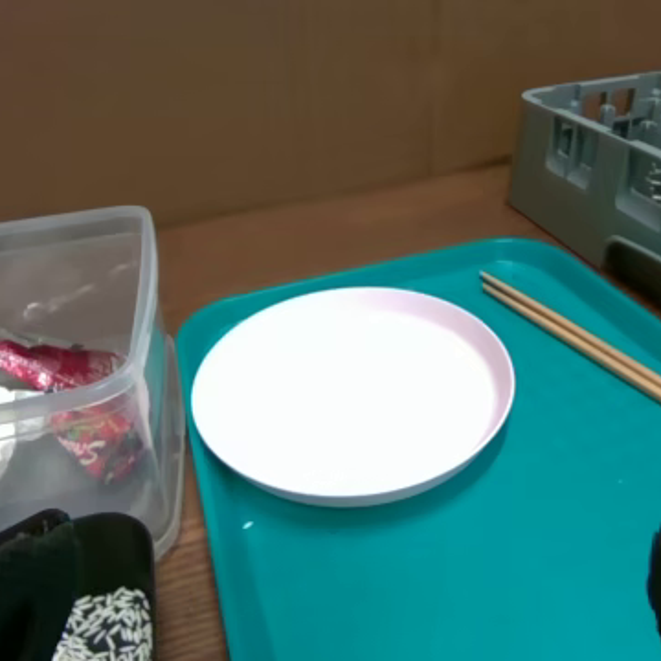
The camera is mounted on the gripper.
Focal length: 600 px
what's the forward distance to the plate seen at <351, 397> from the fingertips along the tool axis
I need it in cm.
Close to 24 centimeters.

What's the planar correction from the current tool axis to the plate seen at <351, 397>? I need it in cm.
Move 1 centimeter left and 12 centimeters down.

